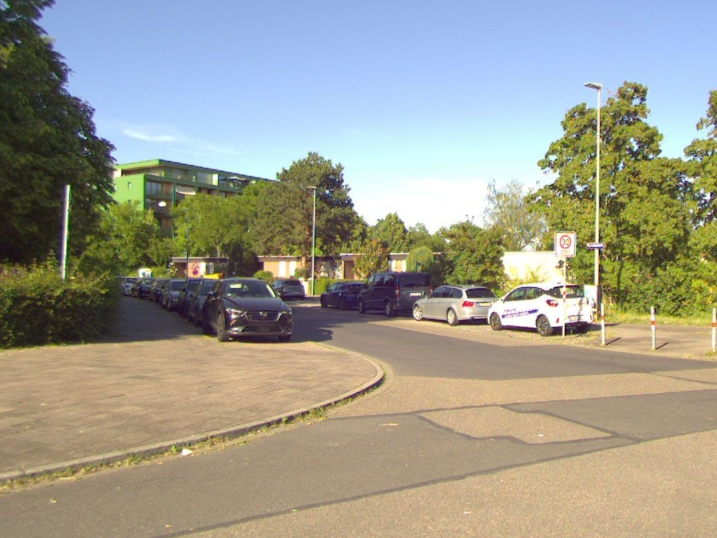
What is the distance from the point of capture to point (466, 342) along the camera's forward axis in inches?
605

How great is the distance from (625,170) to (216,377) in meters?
20.9

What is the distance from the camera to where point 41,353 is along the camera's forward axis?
11.3 metres

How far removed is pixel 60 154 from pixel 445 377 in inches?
425

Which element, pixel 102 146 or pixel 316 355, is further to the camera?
pixel 102 146

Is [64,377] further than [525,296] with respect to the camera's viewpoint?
No

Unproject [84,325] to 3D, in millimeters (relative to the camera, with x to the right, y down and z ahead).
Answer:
(-5818, 1164, 14378)

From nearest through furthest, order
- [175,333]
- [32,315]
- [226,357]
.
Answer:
1. [226,357]
2. [32,315]
3. [175,333]

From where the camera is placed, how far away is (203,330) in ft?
59.3

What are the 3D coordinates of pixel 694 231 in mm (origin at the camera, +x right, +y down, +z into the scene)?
(12992, -1387, 24638)

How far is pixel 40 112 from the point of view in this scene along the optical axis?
1738 centimetres

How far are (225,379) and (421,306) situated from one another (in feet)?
58.6

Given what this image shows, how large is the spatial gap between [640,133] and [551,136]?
5.11 meters

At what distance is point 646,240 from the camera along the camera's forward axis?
2436cm

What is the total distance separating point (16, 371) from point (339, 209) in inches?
2031

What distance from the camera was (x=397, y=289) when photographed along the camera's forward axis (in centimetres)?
2831

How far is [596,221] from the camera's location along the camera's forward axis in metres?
26.0

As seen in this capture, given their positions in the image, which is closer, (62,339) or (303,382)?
(303,382)

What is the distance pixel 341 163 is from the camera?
61998 mm

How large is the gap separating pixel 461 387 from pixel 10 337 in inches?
349

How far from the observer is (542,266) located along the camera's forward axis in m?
31.6

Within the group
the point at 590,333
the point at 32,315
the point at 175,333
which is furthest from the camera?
the point at 590,333

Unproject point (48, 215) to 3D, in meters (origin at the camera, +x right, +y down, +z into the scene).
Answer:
(-7.14, -1.19, 15.62)
